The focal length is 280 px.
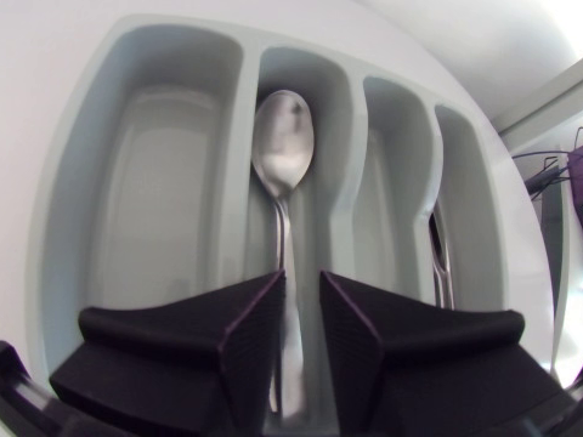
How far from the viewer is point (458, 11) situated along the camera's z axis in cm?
32.7

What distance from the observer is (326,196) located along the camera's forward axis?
158 mm

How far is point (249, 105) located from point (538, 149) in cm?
99.5

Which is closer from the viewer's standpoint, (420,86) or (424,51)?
(420,86)

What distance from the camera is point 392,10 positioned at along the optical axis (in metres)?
0.355

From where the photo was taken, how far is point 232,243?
10.3 cm

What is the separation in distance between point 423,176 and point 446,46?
0.465m

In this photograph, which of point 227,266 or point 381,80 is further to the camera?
point 381,80

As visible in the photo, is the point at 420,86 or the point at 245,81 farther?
the point at 420,86

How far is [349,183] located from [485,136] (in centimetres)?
30.7

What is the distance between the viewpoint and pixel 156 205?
0.473ft

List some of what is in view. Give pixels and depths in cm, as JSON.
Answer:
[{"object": "spoon", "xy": [281, 134], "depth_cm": 15.5}]

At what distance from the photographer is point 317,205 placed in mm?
164

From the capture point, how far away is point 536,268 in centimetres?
28.1

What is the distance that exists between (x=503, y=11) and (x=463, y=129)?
1.375ft

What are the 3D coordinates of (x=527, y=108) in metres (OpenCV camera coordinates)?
(0.373, -0.170, 0.291)

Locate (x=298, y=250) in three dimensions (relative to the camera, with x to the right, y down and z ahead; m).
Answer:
(0.004, 0.019, 0.163)

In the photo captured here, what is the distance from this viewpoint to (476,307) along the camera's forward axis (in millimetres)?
173
